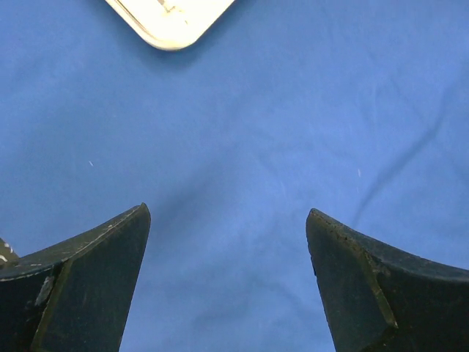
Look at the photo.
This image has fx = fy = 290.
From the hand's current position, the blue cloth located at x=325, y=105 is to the right.
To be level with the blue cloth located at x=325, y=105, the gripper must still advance 13cm.
